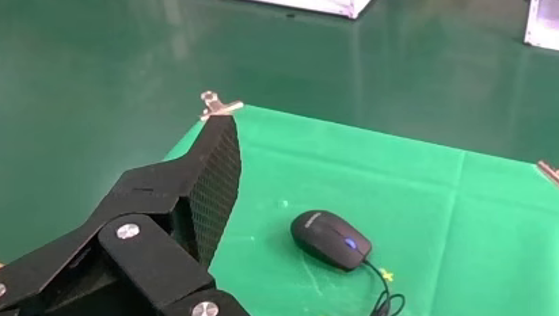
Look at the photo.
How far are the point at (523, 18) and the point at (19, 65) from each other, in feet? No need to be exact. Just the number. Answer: 7
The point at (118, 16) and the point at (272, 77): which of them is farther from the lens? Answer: point at (118, 16)
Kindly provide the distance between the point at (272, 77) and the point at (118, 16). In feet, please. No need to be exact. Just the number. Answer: 3
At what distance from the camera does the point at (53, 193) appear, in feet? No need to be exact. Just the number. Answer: 6
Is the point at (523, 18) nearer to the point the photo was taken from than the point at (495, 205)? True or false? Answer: False
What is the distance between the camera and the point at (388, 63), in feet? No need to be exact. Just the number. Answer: 7
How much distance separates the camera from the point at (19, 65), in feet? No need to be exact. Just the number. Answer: 8
